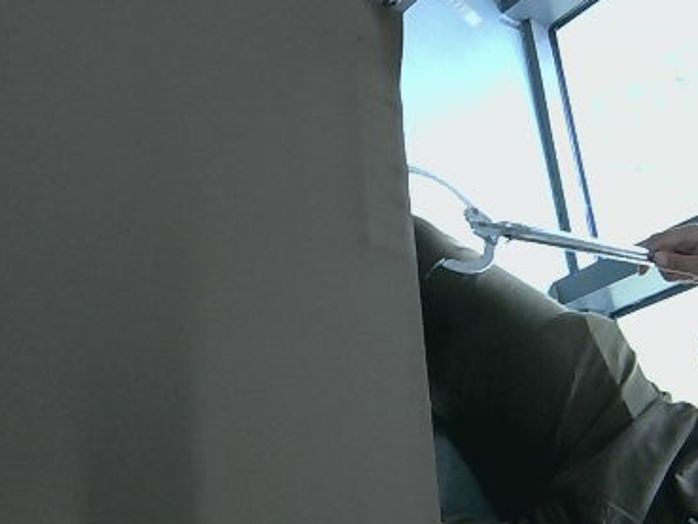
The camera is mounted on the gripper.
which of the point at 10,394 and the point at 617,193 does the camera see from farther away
The point at 617,193
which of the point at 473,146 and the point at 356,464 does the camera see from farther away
The point at 473,146
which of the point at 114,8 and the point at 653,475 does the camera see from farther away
The point at 653,475
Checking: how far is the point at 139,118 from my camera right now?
Approximately 357 mm
